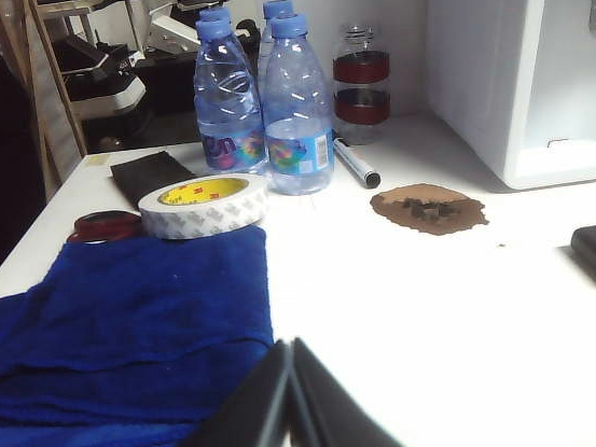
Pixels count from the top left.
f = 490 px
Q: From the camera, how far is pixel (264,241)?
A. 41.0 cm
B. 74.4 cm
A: A. 41.0 cm
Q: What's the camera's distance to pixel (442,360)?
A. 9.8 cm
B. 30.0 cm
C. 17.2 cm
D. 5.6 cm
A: B. 30.0 cm
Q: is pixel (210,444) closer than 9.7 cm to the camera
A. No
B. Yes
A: B. Yes
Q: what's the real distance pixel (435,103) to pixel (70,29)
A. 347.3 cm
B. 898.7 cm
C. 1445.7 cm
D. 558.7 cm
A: A. 347.3 cm
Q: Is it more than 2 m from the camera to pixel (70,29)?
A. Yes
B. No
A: A. Yes
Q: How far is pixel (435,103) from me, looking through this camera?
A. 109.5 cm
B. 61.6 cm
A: B. 61.6 cm
